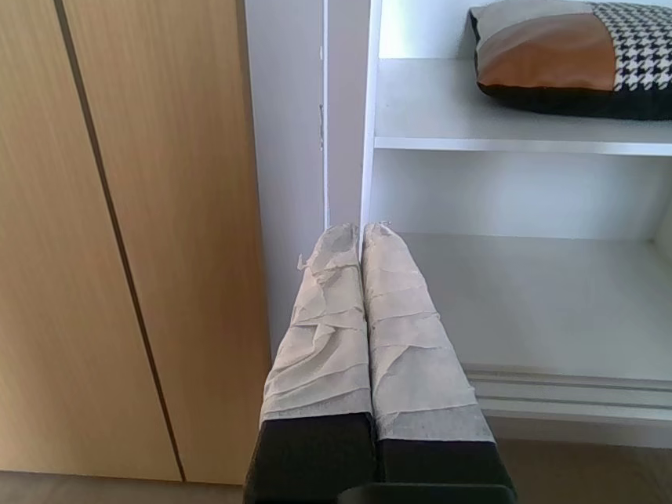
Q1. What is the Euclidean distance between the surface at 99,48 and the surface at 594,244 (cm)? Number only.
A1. 125.5

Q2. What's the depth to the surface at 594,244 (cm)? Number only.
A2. 134.9

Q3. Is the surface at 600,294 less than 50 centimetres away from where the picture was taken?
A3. no

